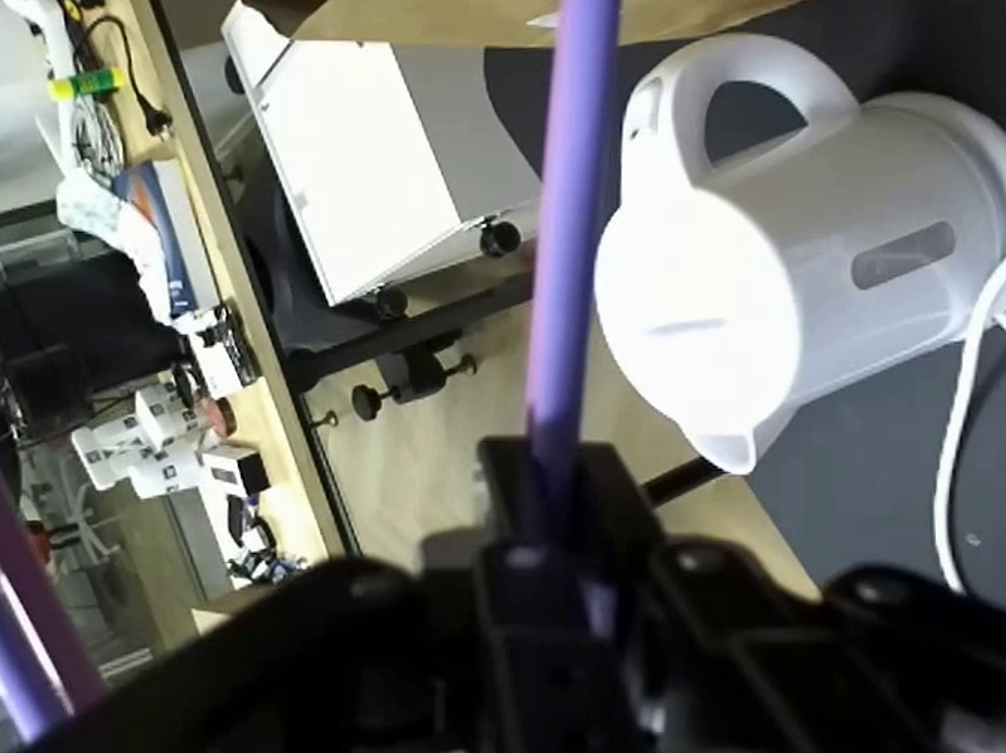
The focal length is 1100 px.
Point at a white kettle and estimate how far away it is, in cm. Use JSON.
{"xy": [798, 260], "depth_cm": 46.5}
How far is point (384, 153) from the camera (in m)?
1.360
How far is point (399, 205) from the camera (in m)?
1.365
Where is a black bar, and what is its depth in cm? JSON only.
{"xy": [307, 365], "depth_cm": 178.5}
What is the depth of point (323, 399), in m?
2.407
